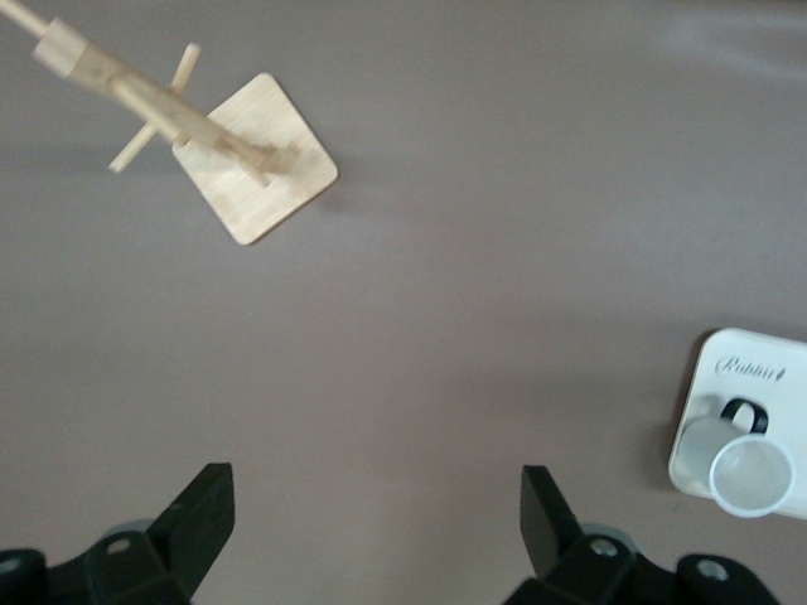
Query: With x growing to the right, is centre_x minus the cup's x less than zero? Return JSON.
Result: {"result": "yes"}
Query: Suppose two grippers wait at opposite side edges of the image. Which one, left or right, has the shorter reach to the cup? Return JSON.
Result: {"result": "right"}
